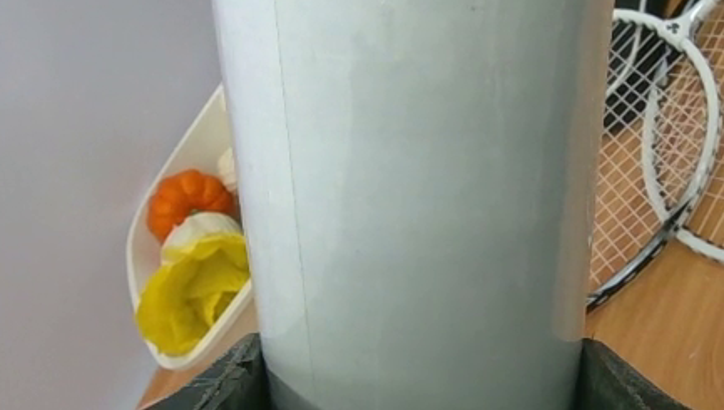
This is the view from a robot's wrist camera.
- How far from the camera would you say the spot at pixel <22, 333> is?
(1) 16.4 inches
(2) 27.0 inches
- 2
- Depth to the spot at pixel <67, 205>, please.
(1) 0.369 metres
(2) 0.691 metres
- 2
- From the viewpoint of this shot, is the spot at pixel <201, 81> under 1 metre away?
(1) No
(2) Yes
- 2
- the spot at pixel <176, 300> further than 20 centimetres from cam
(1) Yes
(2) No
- 1
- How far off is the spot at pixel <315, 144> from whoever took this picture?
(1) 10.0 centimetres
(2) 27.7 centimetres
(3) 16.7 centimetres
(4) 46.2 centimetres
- 1
